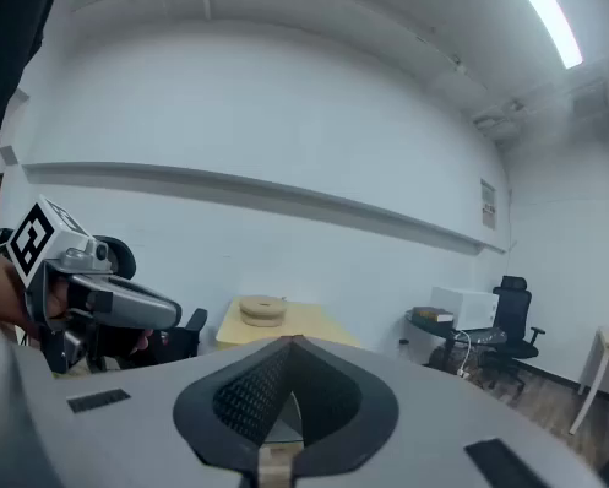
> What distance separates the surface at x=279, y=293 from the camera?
The z-distance from the camera to the surface at x=279, y=293 is 1.25 m.
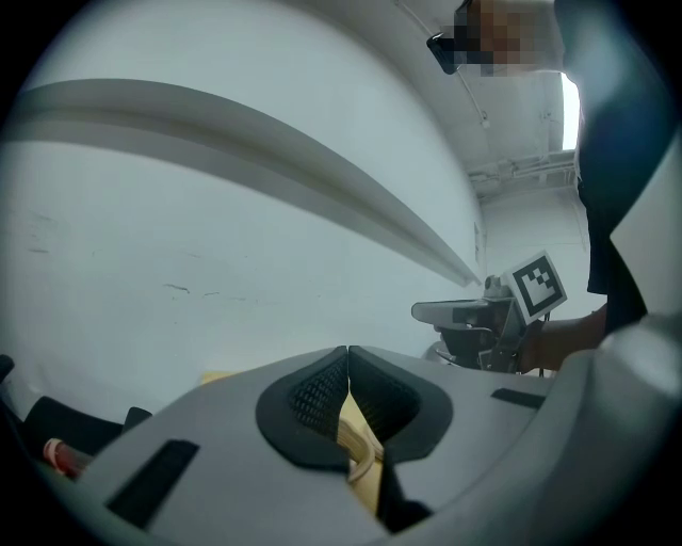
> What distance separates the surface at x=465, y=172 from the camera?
The z-distance from the camera to the surface at x=465, y=172 is 1.79 m.
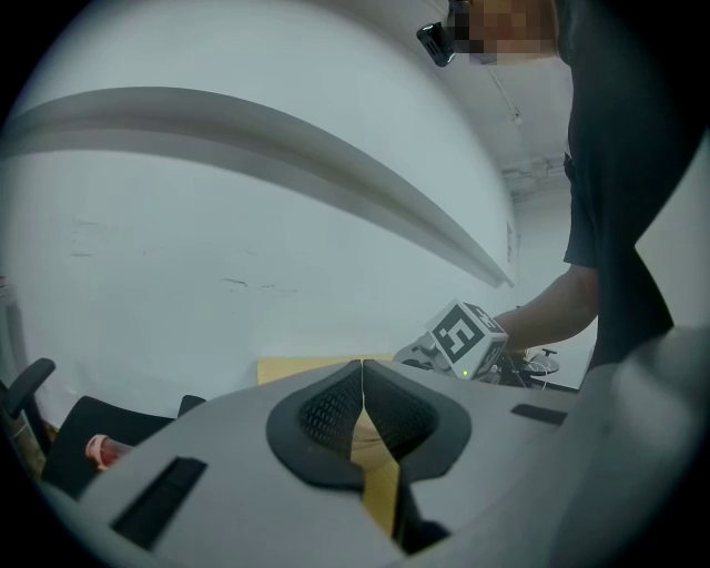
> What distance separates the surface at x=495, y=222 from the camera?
The z-distance from the camera to the surface at x=495, y=222 is 1.36 m.
